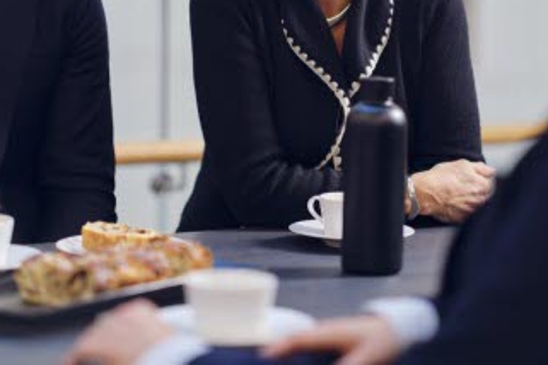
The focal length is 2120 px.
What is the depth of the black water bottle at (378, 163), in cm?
257.5
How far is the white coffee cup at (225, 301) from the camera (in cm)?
219.8
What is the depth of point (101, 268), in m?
2.368
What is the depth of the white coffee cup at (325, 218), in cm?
276.6
